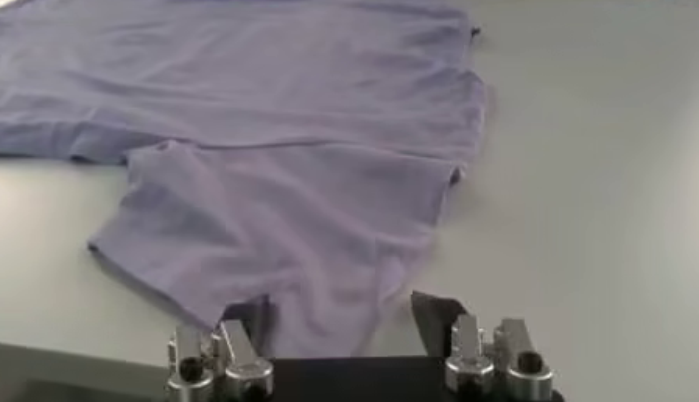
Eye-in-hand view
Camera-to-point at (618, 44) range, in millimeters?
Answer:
Roughly 456 mm
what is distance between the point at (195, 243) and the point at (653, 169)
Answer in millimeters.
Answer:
Roughly 270 mm
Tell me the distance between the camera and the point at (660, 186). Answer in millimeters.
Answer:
Roughly 303 mm
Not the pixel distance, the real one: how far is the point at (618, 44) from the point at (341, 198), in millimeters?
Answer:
Roughly 320 mm
